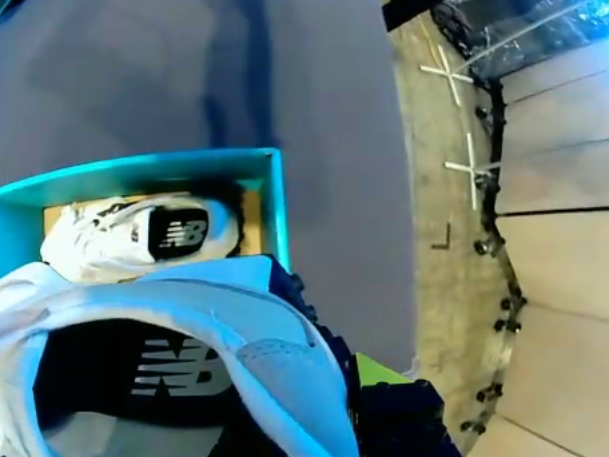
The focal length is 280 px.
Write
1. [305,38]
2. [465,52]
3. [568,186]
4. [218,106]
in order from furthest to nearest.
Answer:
[465,52] > [568,186] > [305,38] > [218,106]

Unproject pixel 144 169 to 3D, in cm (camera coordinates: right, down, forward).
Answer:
(-15.5, -5.9, 23.8)

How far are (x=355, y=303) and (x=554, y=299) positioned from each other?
5.012 ft

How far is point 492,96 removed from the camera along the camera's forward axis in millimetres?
1504

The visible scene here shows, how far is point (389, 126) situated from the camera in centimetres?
43.6

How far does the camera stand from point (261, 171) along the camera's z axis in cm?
29.6

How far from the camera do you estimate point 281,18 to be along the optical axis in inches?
15.77

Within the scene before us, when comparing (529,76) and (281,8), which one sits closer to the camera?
(281,8)

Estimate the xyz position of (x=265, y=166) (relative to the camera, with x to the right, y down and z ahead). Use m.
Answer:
(-0.039, -0.061, 0.274)

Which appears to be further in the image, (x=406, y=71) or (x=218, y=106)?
(x=406, y=71)

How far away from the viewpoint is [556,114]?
0.971 meters

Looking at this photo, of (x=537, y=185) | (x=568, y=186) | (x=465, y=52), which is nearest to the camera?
(x=568, y=186)

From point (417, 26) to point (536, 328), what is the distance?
2.112 meters

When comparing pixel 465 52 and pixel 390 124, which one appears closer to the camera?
pixel 390 124

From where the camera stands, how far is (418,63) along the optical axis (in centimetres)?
138.6

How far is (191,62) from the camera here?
36.5 cm

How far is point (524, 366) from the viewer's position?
123.8cm

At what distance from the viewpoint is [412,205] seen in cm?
44.0

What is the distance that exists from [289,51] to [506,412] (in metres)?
2.189

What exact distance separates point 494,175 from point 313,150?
4.830ft

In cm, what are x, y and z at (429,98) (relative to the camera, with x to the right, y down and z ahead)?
(69.2, -76.4, 138.6)

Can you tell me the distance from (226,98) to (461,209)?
142.7cm

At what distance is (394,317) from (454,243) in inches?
46.04
